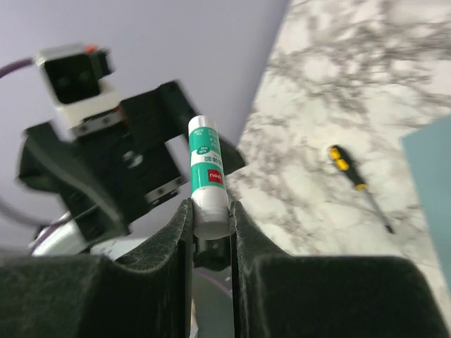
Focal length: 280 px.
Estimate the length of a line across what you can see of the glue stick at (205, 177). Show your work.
Physical size: about 1.8 cm
Endpoints: (191, 178), (223, 176)
Size in the image = sqrt((223 - 191)^2 + (178 - 176)^2) = 32 px
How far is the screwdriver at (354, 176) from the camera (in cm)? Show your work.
Physical size: about 15.0 cm
Endpoints: (332, 145), (393, 230)
Size in the image = sqrt((393 - 332)^2 + (230 - 145)^2) = 105 px
Depth = focal length * physical size / size in the image = 280 * 15.0 / 105 = 40.0 cm
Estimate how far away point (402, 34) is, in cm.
39.1
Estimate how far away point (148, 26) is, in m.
0.633
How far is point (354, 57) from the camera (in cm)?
46.3
